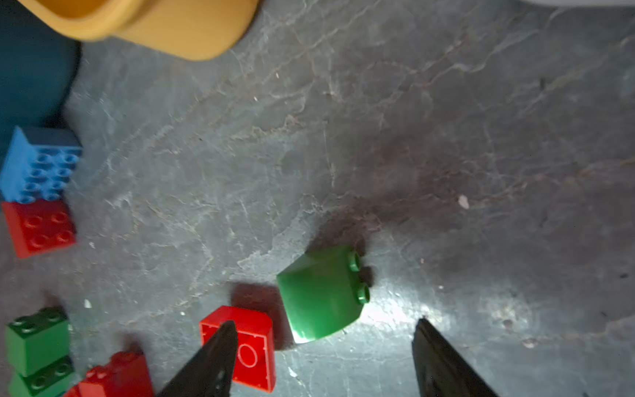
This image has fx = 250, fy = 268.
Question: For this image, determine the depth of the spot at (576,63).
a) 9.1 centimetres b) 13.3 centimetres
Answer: a) 9.1 centimetres

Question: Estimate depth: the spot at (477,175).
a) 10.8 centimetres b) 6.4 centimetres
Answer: a) 10.8 centimetres

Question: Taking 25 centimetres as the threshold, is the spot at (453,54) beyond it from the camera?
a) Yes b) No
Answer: b) No

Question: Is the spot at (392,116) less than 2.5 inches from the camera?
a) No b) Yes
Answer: a) No

